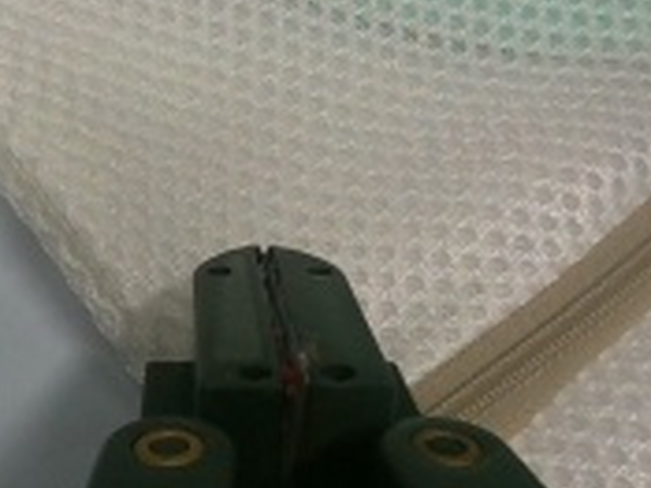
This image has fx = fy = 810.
At what distance from the camera does pixel x=154, y=258 appear, in millimeters? Leave out the unit. 104
distance pixel x=518, y=329 and pixel x=247, y=210
(in millimeters) Leave out the unit. 41
Can you estimate how far pixel x=154, y=258 is from pixel x=295, y=191, in millimeters? Leave out the unit. 32
From the camera's point of view, is pixel x=247, y=210 more than 200 mm away? no
Depth reading at pixel x=102, y=72, in millimeters? Leave out the unit. 129
Could you work out the distance between pixel x=102, y=72 and pixel x=102, y=191, in millimeters? Leave out the unit. 24
How far does pixel x=518, y=329 lie from the point of view of this shot, in millimeters? Leave out the unit. 113
